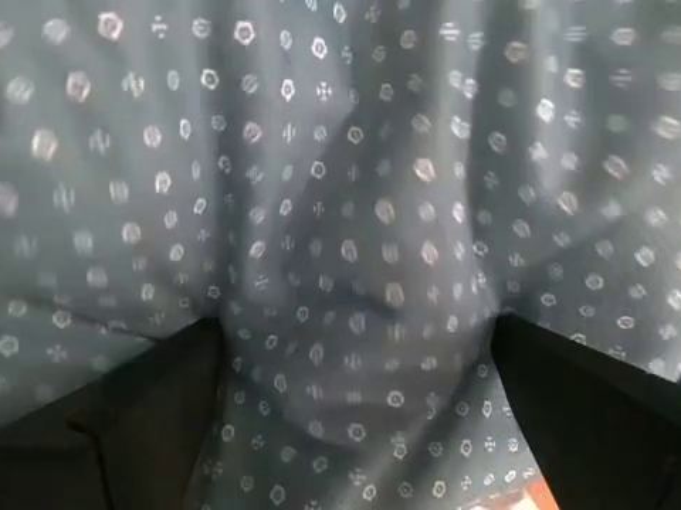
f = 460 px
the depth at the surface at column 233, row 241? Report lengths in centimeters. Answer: 9.8
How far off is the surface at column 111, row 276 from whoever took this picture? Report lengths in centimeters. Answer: 9.4
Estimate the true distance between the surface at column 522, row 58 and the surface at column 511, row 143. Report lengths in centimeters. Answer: 1.8
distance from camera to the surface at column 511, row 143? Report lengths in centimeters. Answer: 10.3
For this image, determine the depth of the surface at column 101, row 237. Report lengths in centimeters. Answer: 9.1
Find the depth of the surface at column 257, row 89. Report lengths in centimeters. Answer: 9.1
